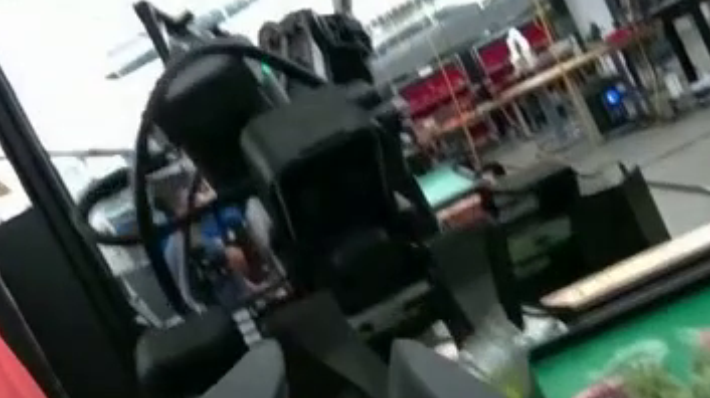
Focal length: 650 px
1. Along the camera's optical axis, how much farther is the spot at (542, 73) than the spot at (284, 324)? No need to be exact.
Around 4.8 m
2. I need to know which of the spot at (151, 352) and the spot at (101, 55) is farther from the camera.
The spot at (101, 55)
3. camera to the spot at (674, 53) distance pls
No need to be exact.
Around 5.0 m
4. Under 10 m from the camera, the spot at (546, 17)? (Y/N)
Y
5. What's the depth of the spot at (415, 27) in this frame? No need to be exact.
Around 5.1 m
